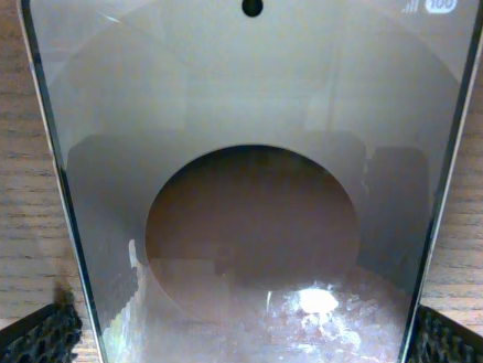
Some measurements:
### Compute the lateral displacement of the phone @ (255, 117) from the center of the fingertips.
4 millimeters to the right

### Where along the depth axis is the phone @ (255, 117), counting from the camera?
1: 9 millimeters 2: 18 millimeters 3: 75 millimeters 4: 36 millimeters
3

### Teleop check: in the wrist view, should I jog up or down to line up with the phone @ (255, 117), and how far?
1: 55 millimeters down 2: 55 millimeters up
2

